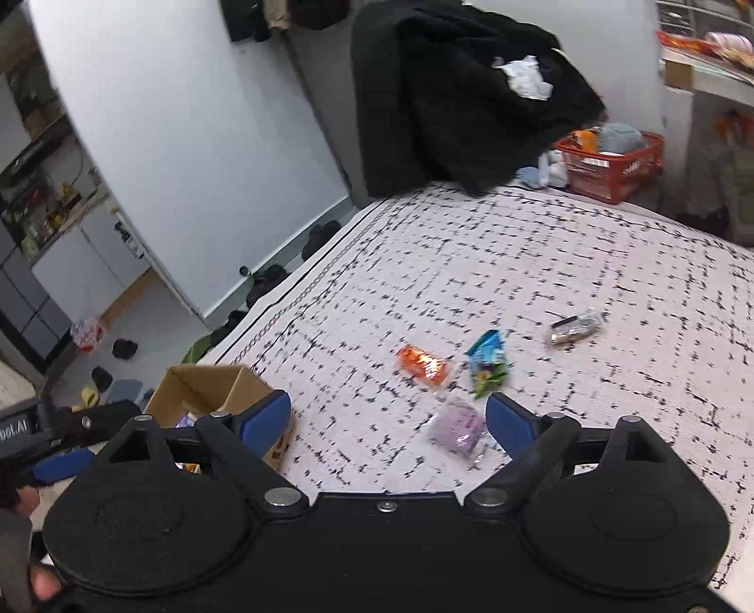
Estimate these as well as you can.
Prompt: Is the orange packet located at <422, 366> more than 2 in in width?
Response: No

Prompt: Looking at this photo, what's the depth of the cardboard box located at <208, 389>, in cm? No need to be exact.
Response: 38 cm

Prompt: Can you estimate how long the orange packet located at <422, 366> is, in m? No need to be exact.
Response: 0.06 m

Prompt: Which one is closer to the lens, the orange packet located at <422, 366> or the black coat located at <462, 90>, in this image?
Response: The orange packet

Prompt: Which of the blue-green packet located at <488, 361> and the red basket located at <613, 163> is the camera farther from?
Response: The red basket

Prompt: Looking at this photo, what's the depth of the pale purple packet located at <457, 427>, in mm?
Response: 274 mm

